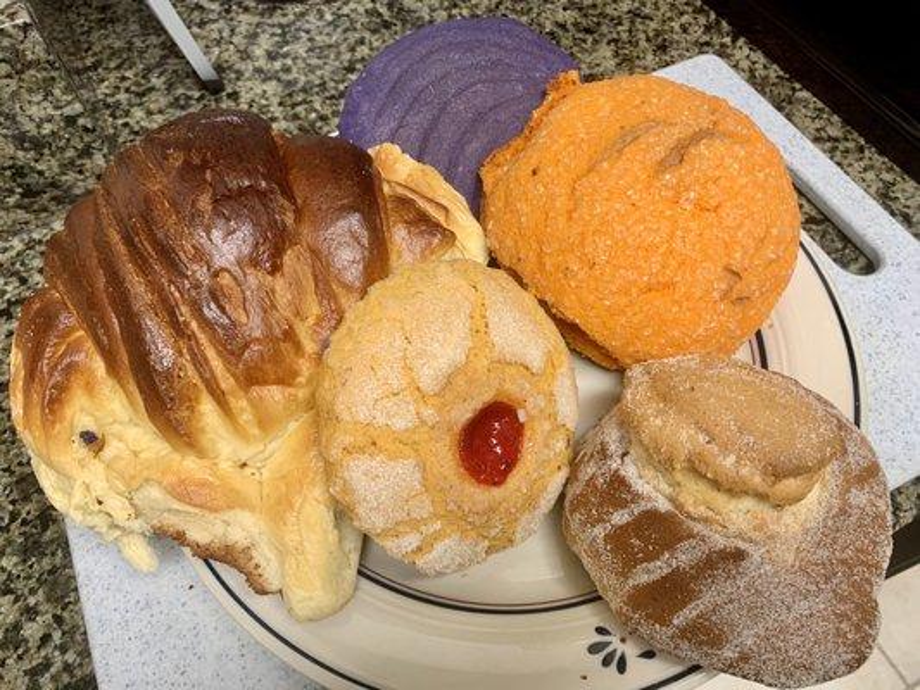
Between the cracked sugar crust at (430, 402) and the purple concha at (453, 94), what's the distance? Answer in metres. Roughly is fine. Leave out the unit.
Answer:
0.21
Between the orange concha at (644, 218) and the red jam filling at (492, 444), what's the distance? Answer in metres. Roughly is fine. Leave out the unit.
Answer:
0.11
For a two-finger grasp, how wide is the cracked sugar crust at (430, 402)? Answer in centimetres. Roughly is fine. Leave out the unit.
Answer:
10
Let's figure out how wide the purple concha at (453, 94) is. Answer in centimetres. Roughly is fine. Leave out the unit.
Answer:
11
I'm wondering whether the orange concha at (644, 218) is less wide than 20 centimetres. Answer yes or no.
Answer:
yes
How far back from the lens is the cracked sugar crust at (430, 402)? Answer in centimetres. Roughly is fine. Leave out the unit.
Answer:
42
